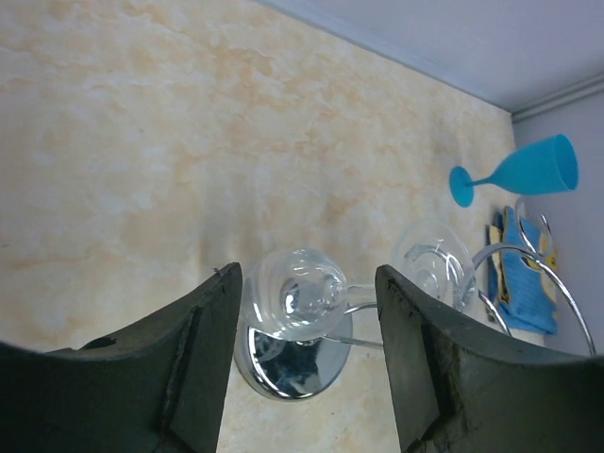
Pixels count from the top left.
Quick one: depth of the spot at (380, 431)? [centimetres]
46.0 cm
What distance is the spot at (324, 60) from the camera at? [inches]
19.5 in
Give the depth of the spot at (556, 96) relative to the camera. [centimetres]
77.9 cm
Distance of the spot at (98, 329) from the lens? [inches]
11.7 in
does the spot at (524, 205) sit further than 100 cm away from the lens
No
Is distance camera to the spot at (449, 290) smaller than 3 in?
No
